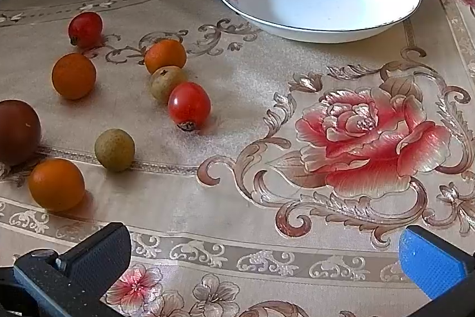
Prompt: Keeping the small orange fruit near <74, 75> where it is, which way must the red fruit near <189, 100> be moved to reach it, right or left?
a) right b) left
Response: b

Prompt: Does the red fruit near <189, 100> have a width below 60mm?
a) No b) Yes
Response: b

